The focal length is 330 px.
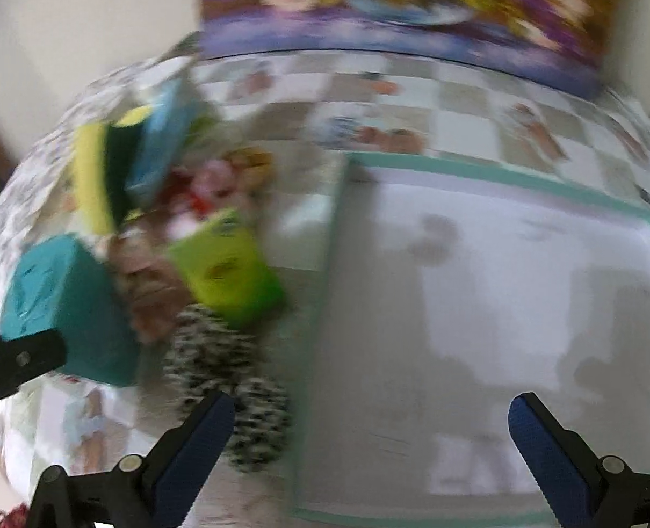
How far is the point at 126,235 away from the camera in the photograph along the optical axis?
0.629ft

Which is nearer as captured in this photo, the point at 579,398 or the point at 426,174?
the point at 579,398

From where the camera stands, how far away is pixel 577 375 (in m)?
0.158

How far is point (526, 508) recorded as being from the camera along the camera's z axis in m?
0.124

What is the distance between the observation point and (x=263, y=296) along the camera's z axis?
20.1 centimetres

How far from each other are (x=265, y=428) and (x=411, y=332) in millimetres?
102

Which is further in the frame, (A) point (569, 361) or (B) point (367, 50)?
(B) point (367, 50)

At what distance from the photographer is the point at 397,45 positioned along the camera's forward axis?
14.61 inches

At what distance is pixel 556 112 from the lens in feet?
0.960

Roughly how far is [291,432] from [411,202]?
177 millimetres

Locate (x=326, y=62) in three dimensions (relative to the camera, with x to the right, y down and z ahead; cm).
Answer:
(-0.6, -26.6, 37.6)

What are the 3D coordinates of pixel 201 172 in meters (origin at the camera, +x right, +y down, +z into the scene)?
(-0.085, -0.062, 0.207)

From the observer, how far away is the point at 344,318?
200mm

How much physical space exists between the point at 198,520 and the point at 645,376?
0.325m

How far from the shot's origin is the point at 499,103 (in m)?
0.300

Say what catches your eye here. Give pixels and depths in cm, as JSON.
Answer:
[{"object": "pink plush", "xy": [207, 187], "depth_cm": 21.1}, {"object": "leopard-print scrunchie", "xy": [234, 380], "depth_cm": 16.9}, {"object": "green tissue pack", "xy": [226, 267], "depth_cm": 19.0}]

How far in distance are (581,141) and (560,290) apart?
21.0 cm

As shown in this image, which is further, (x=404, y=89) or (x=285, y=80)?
(x=285, y=80)
